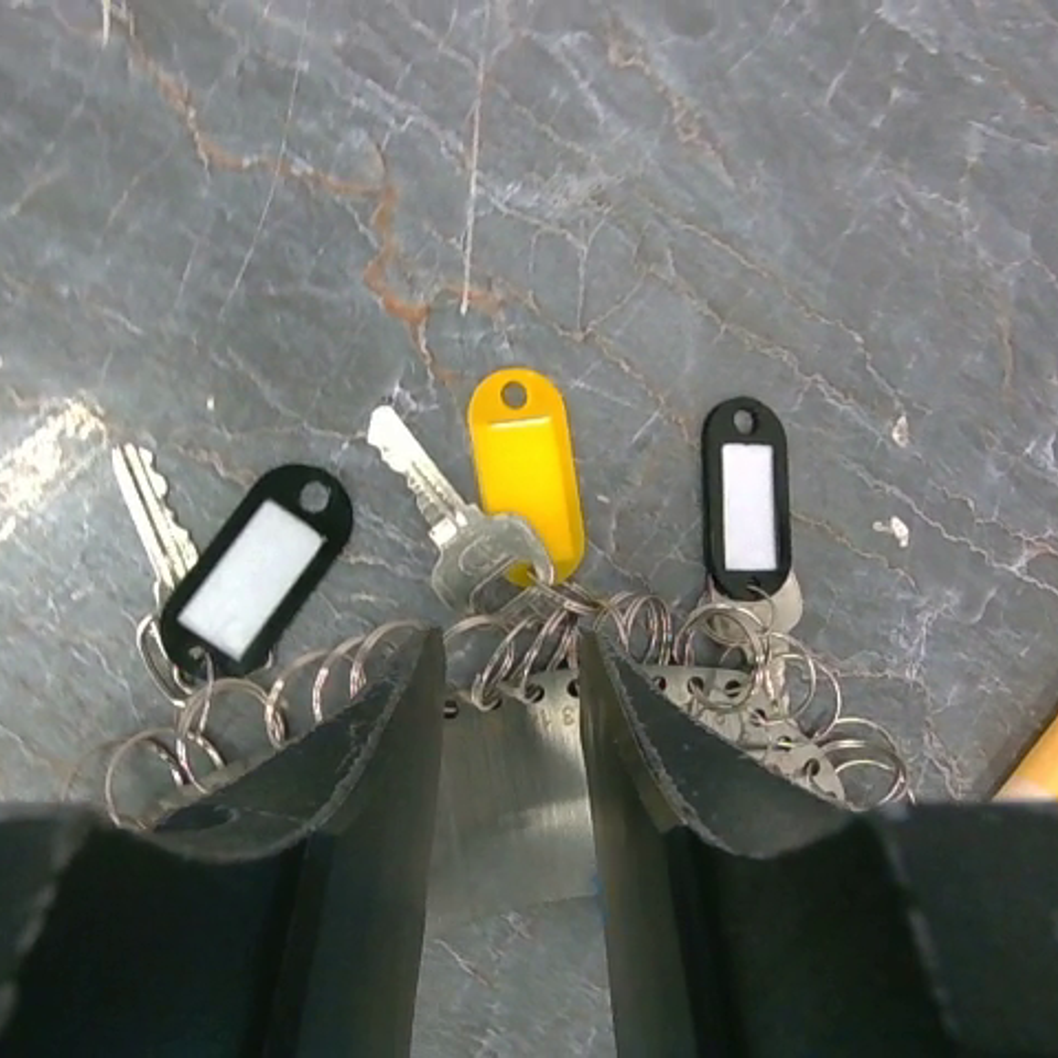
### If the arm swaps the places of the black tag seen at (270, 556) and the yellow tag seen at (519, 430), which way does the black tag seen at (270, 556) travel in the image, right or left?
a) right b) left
a

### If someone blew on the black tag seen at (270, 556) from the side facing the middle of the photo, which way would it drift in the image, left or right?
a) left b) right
a

